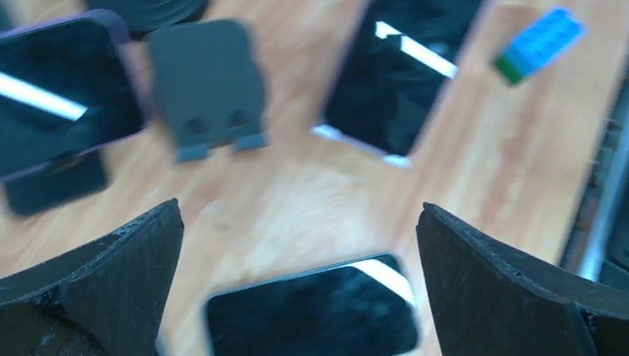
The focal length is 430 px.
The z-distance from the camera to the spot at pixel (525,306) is 0.081 meters.
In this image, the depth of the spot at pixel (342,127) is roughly 0.294 meters.
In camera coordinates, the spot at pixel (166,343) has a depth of 0.289 meters.
